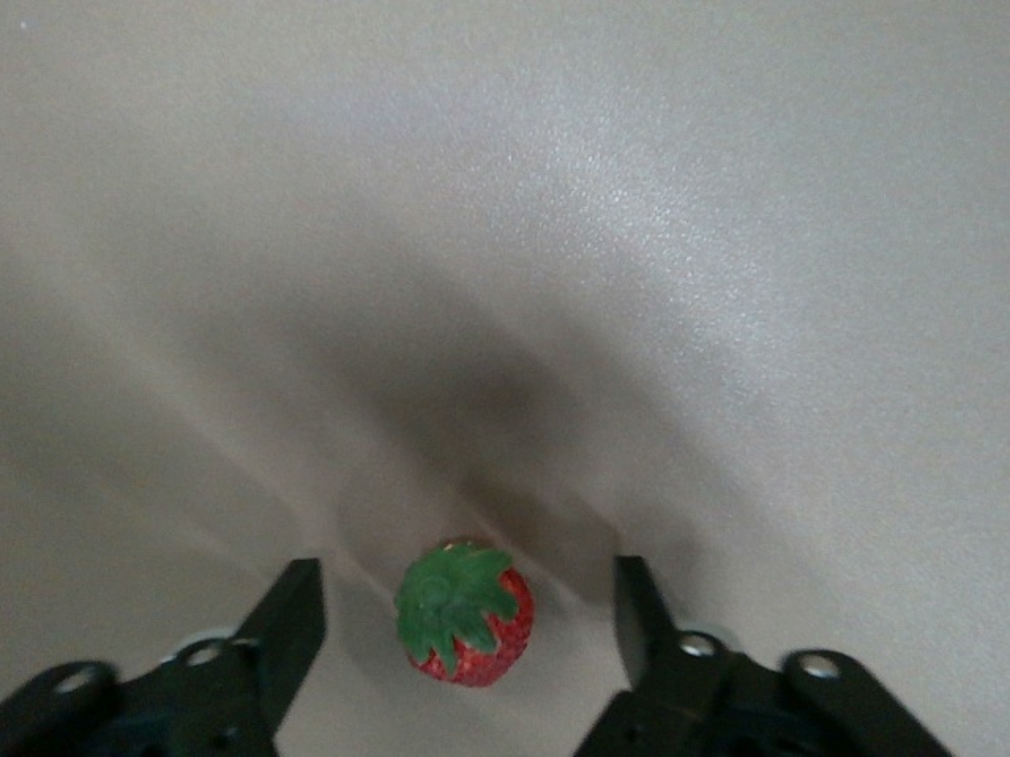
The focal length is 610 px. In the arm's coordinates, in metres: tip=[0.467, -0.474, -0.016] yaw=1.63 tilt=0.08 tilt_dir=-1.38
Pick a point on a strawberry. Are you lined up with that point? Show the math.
Strawberry: at (464, 603)
Spot straight below the gripper: (468, 603)
Error right in the picture ≈ 0.003 m
Error up in the picture ≈ 0.013 m
Picture right, in the arm's axes = (cos(yaw), sin(yaw)) = (cos(1.63), sin(1.63)) = (-0.059, 0.998)
Picture up, in the arm's axes = (-sin(yaw), cos(yaw)) = (-0.998, -0.059)
Move = error right × picture right + error up × picture up = 0.003 × (-0.059, 0.998) + 0.013 × (-0.998, -0.059) = (-0.013, 0.002) m
New position = tip + move = (0.467, -0.474) + (-0.013, 0.002) = (0.454, -0.472) m
Length of the move = √((-0.013)² + 0.002²) = 0.013 m
Lined up (within 0.02 m)? 0.013 < 0.02, so yes
